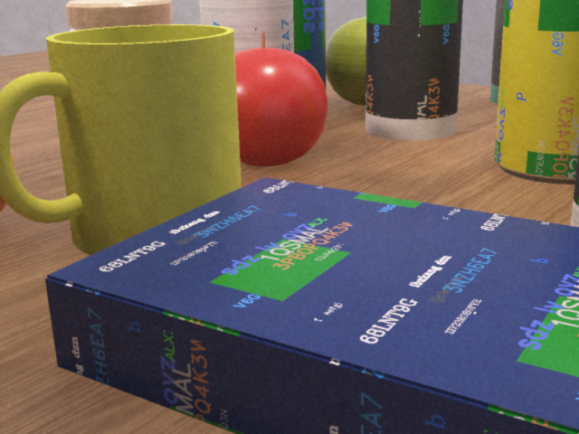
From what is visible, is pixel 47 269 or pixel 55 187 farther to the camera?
pixel 55 187

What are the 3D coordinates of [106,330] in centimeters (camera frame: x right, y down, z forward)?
(-5.6, 3.5, 23.1)

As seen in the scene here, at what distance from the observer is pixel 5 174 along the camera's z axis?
0.309m

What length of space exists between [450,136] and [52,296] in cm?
36.8

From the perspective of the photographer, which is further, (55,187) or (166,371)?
(55,187)

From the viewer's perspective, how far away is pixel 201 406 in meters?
0.218

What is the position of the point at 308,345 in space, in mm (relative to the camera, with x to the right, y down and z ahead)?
(5, 33, 193)

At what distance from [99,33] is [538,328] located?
0.861 ft

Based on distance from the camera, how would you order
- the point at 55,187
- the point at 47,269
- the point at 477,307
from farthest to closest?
the point at 55,187, the point at 47,269, the point at 477,307

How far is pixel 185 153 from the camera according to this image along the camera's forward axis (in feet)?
1.062

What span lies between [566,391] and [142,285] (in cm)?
12.5

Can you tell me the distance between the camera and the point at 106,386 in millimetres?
238

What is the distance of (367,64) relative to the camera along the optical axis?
0.543 m

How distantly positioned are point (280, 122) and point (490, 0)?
3.093 meters

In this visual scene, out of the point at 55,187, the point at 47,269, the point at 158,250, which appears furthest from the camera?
the point at 55,187

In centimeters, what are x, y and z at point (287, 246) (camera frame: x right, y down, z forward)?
(-0.1, 1.0, 25.9)

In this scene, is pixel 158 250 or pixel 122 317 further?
pixel 158 250

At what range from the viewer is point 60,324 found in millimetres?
243

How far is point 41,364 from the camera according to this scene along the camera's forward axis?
0.827 ft

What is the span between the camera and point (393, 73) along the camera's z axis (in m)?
0.522

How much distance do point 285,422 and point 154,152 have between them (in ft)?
0.505

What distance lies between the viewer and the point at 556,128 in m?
0.415

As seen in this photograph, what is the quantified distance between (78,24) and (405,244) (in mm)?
263
